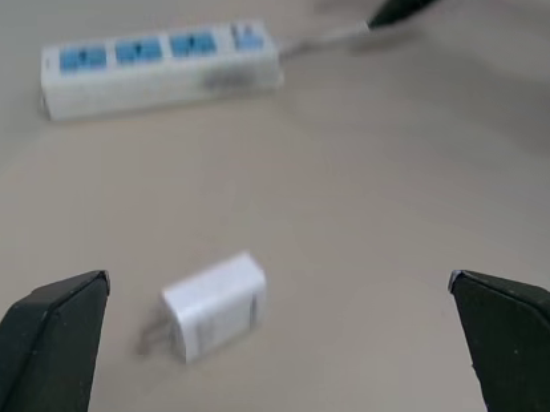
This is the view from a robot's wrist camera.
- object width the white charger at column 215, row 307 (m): 0.046
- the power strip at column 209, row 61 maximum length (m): 0.166
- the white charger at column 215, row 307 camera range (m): 0.228
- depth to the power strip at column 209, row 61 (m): 0.368
